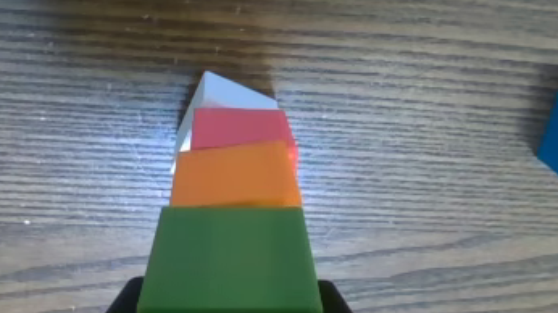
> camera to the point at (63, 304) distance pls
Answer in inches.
~8.0 inches
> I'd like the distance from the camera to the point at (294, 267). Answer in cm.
~8.4 centimetres
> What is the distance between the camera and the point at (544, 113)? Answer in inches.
~7.5 inches
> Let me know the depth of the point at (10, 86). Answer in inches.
~6.5 inches
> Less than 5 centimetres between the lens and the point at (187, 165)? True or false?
False
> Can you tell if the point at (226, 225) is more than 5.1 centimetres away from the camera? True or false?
True
